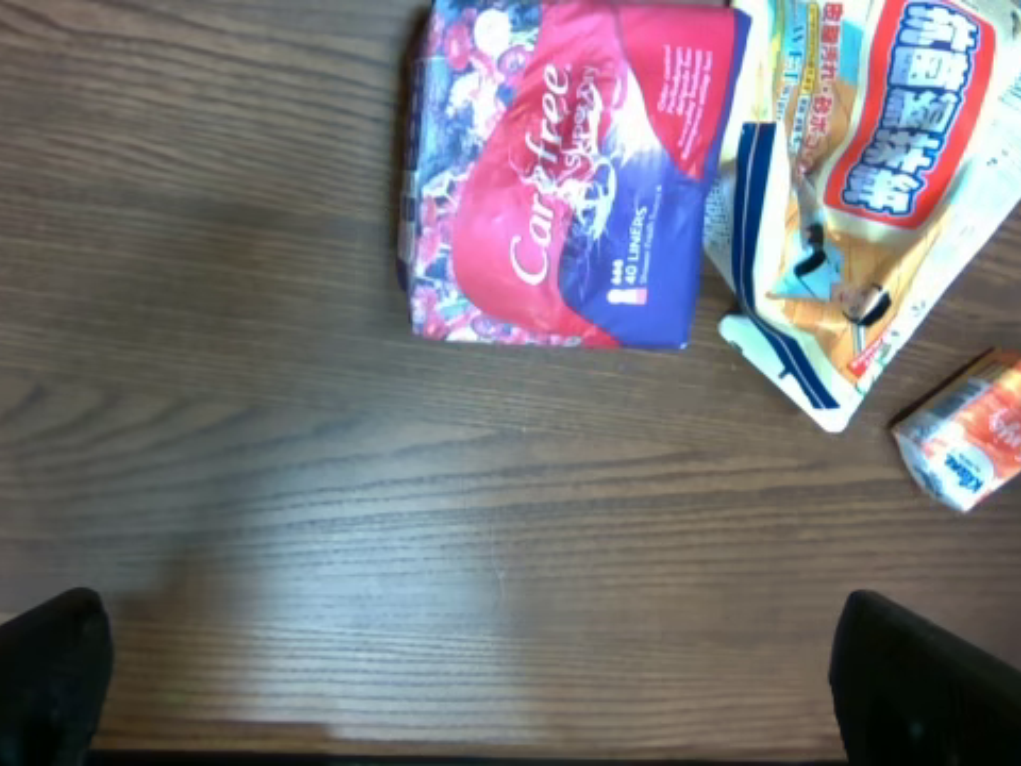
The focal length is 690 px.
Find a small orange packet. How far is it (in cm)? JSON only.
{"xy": [990, 424], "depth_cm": 35.1}
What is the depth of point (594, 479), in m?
0.359
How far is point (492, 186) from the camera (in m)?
0.253
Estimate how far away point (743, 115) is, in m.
0.262
